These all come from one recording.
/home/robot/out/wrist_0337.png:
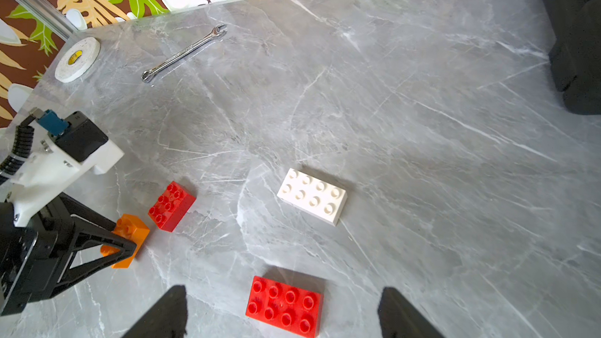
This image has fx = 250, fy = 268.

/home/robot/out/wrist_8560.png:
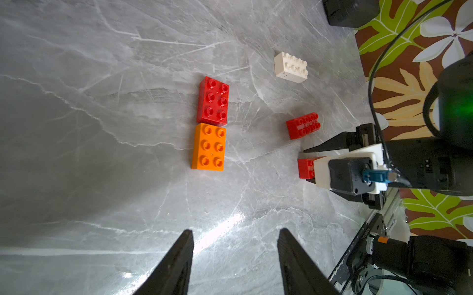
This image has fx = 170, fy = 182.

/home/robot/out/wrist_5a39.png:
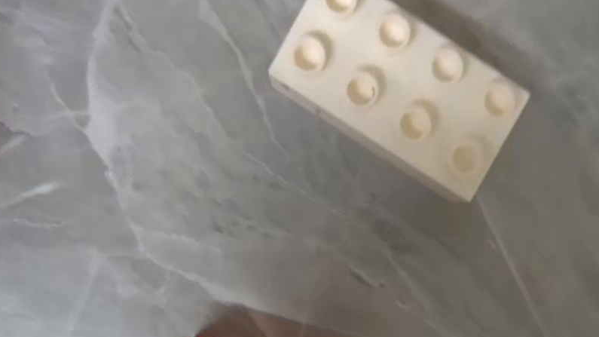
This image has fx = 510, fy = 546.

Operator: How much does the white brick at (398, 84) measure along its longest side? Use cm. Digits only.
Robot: 6.4
